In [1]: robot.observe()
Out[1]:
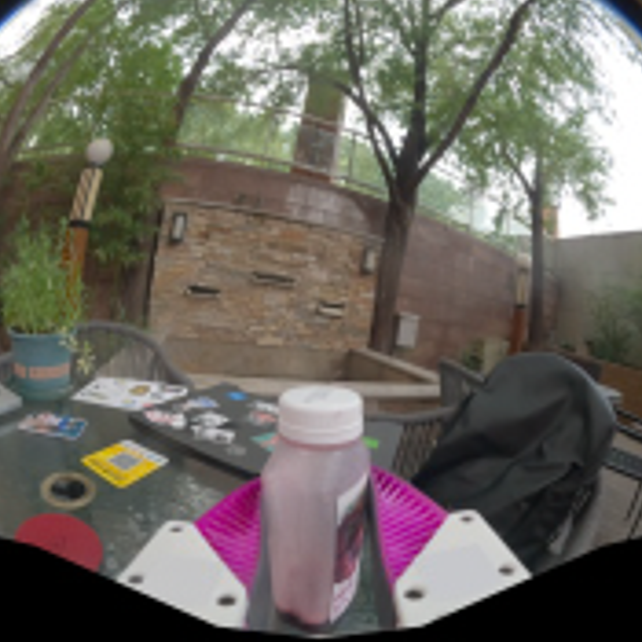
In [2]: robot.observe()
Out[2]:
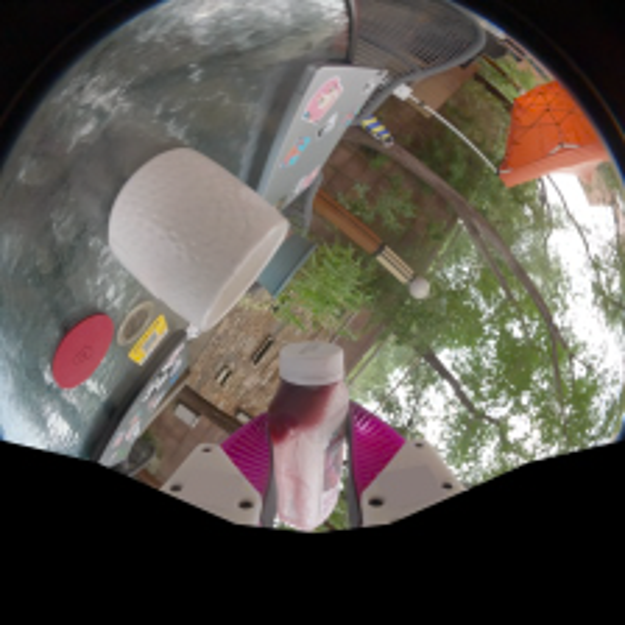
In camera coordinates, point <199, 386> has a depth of 328.4 cm.
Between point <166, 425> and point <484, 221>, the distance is 582.3 cm.
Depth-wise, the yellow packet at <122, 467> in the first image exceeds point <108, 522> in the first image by 9.2 cm.
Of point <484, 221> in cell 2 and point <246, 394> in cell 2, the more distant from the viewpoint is point <246, 394> in cell 2.
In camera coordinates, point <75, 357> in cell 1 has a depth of 45.1 cm.
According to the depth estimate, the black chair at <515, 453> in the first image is 40.1 cm from the camera.
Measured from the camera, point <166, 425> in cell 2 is 323.2 cm away.
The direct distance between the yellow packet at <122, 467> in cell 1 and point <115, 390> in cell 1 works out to 28.5 cm.
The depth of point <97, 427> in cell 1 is 35.5 cm.
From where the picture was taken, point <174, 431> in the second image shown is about 324.3 cm away.
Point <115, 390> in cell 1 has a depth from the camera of 50.9 cm.
